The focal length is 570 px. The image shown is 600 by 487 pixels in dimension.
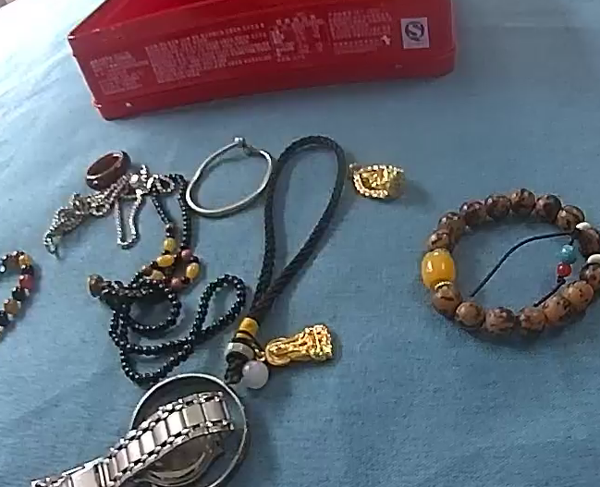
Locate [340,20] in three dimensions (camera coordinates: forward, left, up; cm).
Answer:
(30.8, -2.0, 12.8)

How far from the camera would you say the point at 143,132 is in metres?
0.353

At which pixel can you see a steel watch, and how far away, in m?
(146, 454), 0.186 m

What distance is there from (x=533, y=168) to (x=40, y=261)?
0.846 feet

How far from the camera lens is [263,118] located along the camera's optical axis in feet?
1.079

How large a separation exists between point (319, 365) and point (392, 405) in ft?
0.105

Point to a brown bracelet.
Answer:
[516, 266]

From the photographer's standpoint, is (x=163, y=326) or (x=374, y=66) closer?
(x=163, y=326)

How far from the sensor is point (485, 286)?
210mm

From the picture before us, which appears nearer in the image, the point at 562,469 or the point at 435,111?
the point at 562,469

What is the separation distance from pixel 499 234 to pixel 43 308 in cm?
21.7

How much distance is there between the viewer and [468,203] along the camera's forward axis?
9.29 inches

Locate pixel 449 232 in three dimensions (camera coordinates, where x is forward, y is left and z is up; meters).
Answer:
(0.227, -0.061, 0.005)

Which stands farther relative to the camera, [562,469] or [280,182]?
[280,182]

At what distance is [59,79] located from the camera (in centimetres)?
47.0

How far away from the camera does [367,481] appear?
0.554 feet

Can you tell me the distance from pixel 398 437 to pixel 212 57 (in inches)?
10.06

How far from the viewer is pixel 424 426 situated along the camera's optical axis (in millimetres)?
178

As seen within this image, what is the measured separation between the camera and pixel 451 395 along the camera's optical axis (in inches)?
7.18
